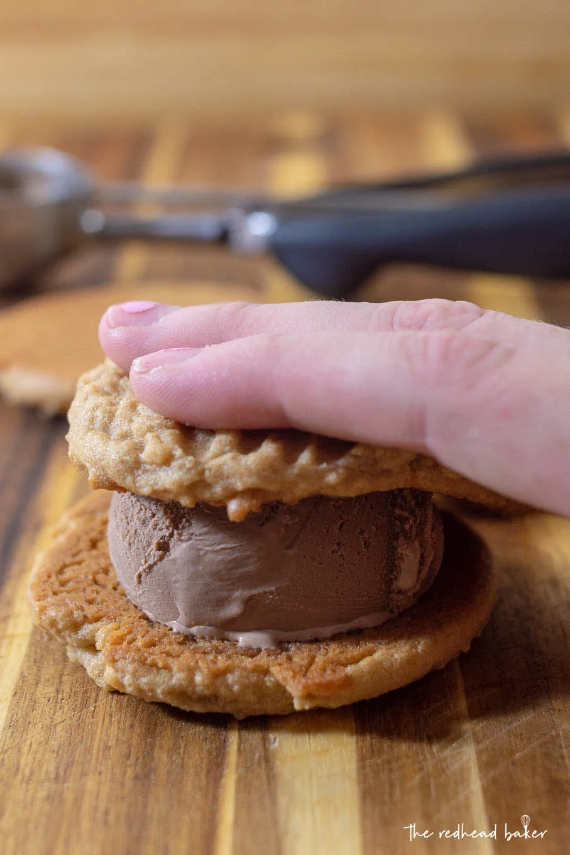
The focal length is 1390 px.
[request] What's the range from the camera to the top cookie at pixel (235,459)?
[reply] About 0.219 metres
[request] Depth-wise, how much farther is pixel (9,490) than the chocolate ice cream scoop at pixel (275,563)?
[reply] About 0.075 metres
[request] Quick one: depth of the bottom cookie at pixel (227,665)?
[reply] About 0.228 metres
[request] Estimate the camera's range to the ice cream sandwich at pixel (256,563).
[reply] About 0.233 metres
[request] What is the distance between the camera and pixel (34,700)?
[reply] About 0.238 metres
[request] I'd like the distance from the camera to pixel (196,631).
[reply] About 0.238 metres
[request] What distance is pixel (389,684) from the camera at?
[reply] About 0.231 metres
